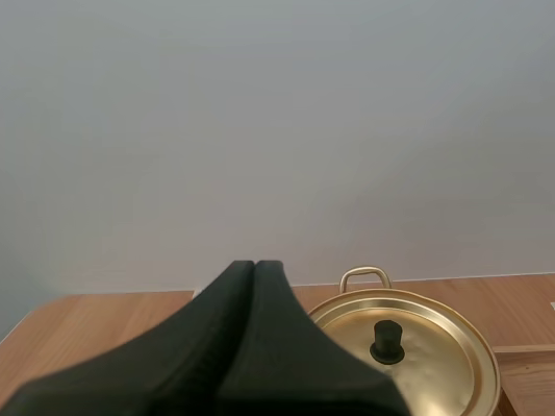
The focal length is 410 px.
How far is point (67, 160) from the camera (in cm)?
47.2
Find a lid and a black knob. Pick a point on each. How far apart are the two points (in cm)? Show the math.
Lid: at (439, 362), depth: about 32.1 cm
Black knob: at (386, 349), depth: about 32.0 cm
Offset across the image: about 4.4 cm
Depth offset = 32.1 - 32.0 = 0.1 cm
Straight-line distance = sqrt(offset across the image^2 + depth offset^2) = sqrt(4.4^2 + 0.1^2) = 4.4 cm
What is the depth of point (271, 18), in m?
0.415
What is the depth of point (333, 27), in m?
0.418
